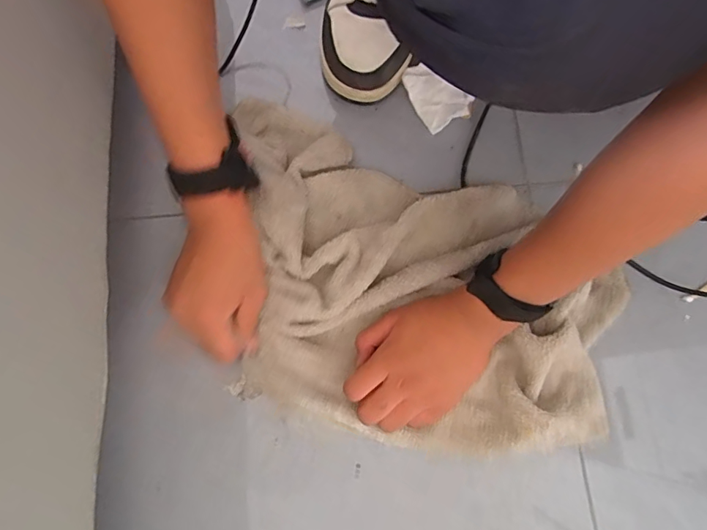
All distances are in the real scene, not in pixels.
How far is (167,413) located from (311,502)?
15.7cm

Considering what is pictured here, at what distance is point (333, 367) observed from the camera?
44.7 centimetres

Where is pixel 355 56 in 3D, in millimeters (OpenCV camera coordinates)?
(2, -213, 491)

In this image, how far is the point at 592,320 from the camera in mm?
458

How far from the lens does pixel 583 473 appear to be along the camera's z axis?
17.04 inches

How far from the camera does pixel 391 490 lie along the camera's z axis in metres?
0.428

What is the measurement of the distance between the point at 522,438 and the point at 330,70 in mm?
405

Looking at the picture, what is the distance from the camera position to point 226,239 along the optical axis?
39.8 centimetres

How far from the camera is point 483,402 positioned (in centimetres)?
43.6

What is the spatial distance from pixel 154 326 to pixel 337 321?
0.184 m

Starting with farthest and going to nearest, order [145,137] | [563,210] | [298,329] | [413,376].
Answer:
[145,137], [298,329], [413,376], [563,210]

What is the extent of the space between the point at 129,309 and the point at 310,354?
0.186m

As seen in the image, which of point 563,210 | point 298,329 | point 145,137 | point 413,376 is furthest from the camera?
point 145,137

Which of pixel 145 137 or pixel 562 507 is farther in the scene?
pixel 145 137

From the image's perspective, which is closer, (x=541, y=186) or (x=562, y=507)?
(x=562, y=507)

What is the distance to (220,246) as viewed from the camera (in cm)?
39.8

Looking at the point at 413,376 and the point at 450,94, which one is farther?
the point at 450,94

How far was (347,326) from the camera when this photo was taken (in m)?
0.464

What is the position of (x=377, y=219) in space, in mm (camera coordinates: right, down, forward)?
(24, -47, 493)

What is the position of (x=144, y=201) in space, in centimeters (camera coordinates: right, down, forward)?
(-21.4, -6.5, 49.4)

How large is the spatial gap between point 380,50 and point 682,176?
329 millimetres

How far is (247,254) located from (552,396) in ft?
0.983

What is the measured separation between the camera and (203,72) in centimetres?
35.0
